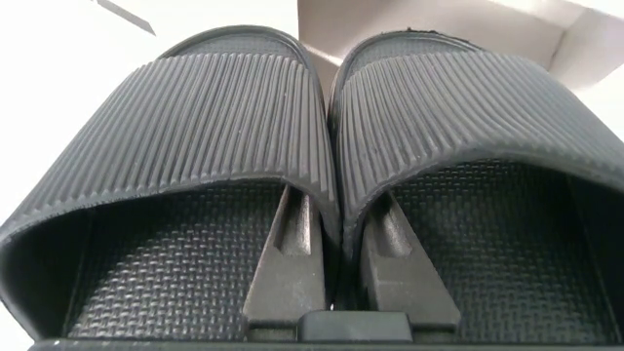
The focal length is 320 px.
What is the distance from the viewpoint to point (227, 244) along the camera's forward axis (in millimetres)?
127

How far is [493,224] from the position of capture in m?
0.123

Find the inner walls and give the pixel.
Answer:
(331, 146)

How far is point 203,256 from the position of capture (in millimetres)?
129

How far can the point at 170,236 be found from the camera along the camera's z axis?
0.131 m
